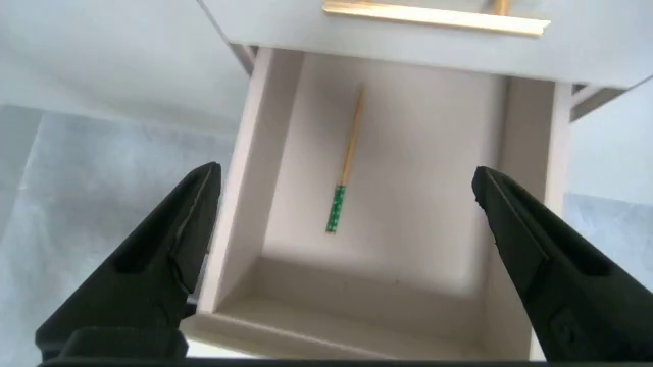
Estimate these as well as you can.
Between the chopstick @ 346,162 and pixel 81,162, which is at greater depth?
Answer: pixel 81,162
Depth of pixel 96,244 from the viewer? No need to be exact.
Answer: 1002 millimetres
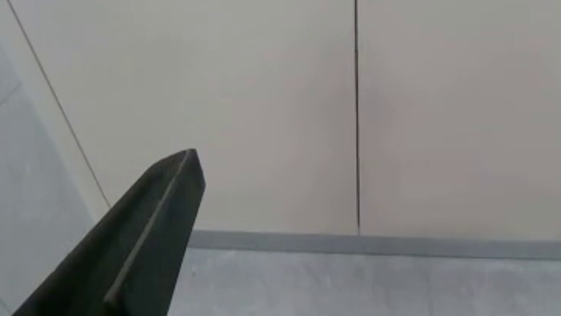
Between pixel 299,89 and pixel 200,265, which is at greater depth?
Answer: pixel 200,265
Depth of the double cabinet doors @ 357,56 from the viewer? No need to be exact.
Answer: 612 millimetres
